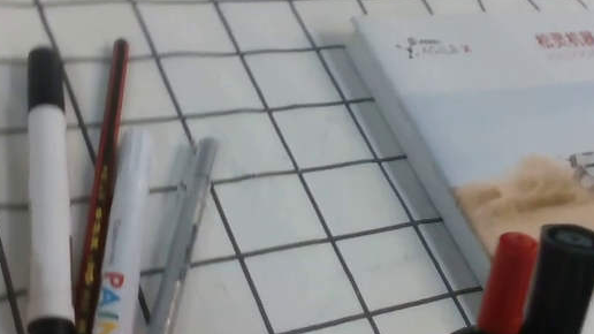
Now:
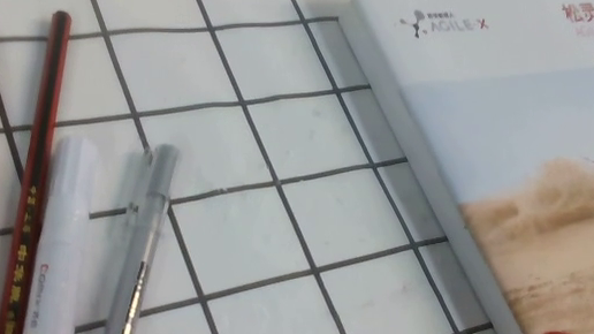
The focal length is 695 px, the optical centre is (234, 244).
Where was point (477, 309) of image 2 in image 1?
[468, 274]
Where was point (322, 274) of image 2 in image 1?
[338, 242]
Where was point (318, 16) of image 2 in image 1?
[327, 45]
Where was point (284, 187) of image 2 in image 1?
[304, 174]
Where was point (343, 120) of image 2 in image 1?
[351, 125]
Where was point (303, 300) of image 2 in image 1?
[322, 261]
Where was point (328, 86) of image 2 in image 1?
[338, 99]
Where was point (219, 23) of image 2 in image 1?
[246, 49]
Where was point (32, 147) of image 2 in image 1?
[103, 138]
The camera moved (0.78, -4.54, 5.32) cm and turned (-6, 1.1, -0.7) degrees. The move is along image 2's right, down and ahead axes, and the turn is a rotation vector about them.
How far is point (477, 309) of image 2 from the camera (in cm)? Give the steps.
Same point in image 1: (468, 274)
Lens distortion: small
Corrected for the turn = (468, 274) rotated by (6, -1.1, 0.7) degrees = (453, 204)
Disparity in y = 204 - 309 = -105 px
Pixels from centre = 204 - 244 = -40 px
Depth = (focal length * move down - pixels from centre * move ahead) / disparity = (695 * (-4.54) - (-40) * 5.32) / (-105) = (-3155.3 - (-212.8)) / (-105) = -2942.5 / (-105) = 28.0 cm
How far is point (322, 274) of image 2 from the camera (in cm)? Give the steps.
Same point in image 1: (338, 242)
Lens distortion: small
Corrected for the turn = (338, 242) rotated by (6, -1.1, 0.7) degrees = (325, 170)
Disparity in y = 170 - 274 = -104 px
Pixels from centre = 170 - 244 = -74 px
Depth = (focal length * move down - pixels from centre * move ahead) / disparity = (695 * (-4.54) - (-74) * 5.32) / (-104) = (-3155.3 - (-393.68)) / (-104) = -2761.62 / (-104) = 26.6 cm
